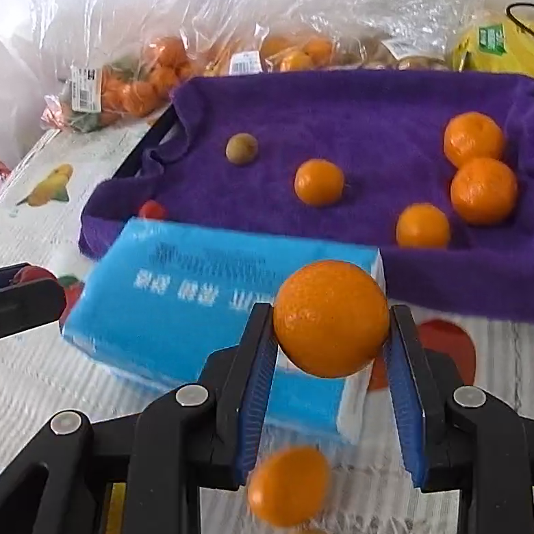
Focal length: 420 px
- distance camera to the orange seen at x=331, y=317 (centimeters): 10
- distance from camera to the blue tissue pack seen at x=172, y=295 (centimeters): 19
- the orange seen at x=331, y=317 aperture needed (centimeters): 3
